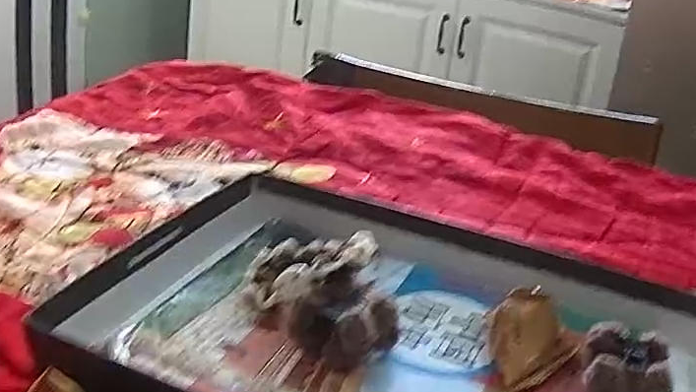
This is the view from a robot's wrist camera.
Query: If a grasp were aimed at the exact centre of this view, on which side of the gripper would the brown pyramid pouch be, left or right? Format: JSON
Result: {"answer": "right"}
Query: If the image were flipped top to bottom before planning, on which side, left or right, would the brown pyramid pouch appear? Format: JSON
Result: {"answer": "right"}
